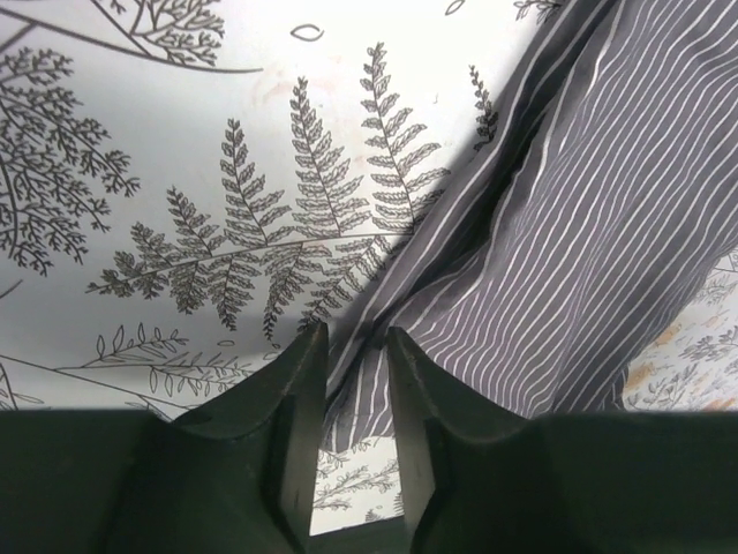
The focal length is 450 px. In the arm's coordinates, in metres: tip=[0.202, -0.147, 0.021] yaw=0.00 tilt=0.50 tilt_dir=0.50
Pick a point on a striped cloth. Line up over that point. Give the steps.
Striped cloth: pixel (593, 218)
Going straight down, the gripper lands at: (349, 325)
Error right in the picture ≈ 0.091 m
Error up in the picture ≈ 0.026 m
Picture right, in the arm's axes = (cos(yaw), sin(yaw)) = (cos(0.00), sin(0.00)) = (1.000, 0.000)
Picture up, in the arm's axes = (-sin(yaw), cos(yaw)) = (0.000, 1.000)
Move = error right × picture right + error up × picture up = 0.091 × (1.000, 0.000) + 0.026 × (0.000, 1.000) = (0.091, 0.026) m
Goal = tip + move = (0.202, -0.147) + (0.091, 0.026) = (0.293, -0.121) m
Length of the move = √(0.091² + 0.026²) = 0.095 m
Already lined up (within 0.02 m)? 0.095 ≥ 0.02, so no
